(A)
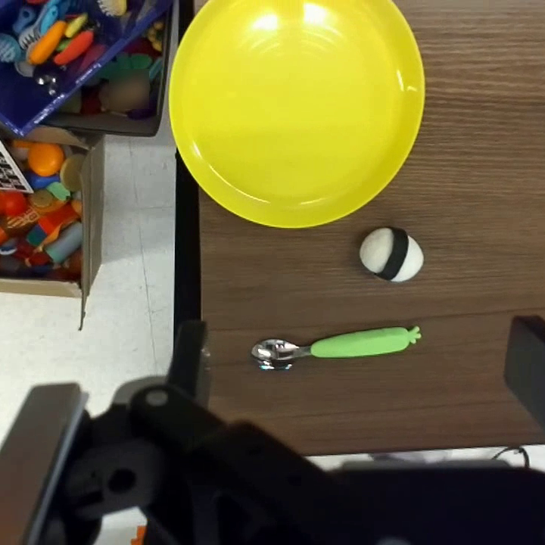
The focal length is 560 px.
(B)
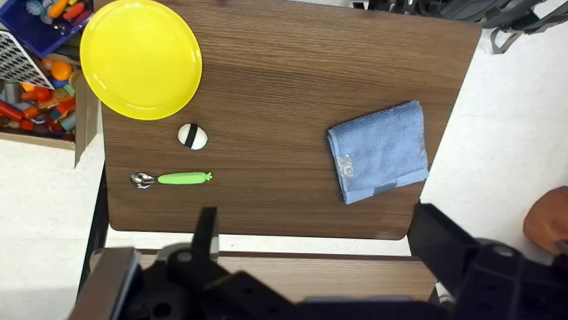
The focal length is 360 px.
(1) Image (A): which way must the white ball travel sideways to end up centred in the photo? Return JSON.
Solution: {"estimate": "left"}
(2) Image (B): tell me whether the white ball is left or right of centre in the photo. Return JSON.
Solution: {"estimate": "left"}
